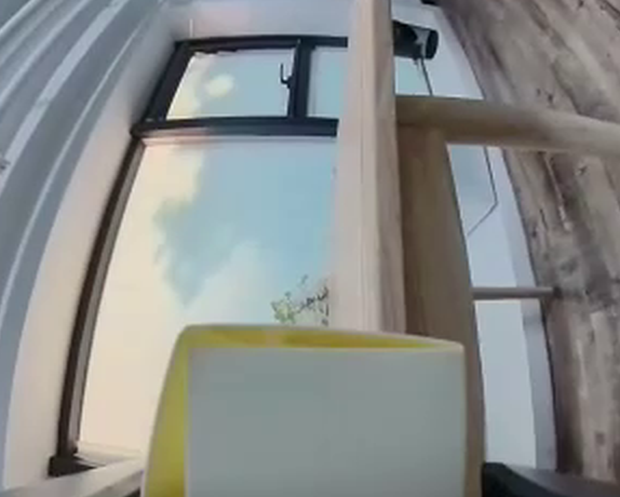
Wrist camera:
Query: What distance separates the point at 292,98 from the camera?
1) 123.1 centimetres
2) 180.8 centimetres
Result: 2
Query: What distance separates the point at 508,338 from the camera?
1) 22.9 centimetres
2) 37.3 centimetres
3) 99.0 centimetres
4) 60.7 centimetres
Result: 3
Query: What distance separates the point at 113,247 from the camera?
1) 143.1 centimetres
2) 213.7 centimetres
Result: 1
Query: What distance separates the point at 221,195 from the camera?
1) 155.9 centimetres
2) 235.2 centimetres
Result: 1
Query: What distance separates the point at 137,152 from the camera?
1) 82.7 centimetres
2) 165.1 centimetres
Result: 2
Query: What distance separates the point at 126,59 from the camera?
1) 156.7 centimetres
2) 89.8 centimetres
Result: 1
